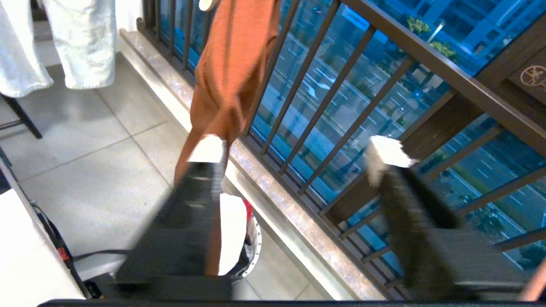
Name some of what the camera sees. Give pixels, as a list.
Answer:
- laundry basket (252, 237)

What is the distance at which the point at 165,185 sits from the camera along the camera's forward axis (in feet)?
4.327

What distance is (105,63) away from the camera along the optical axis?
1123 mm

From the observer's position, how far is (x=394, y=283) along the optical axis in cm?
104.2
